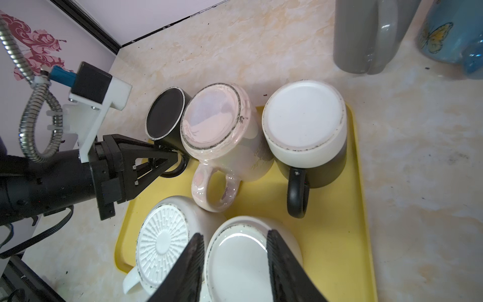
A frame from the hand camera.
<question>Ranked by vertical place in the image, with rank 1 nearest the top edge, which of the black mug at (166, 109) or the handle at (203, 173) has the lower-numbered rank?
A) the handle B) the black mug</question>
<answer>B</answer>
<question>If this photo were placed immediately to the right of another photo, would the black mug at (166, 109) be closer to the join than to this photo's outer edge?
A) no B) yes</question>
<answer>B</answer>
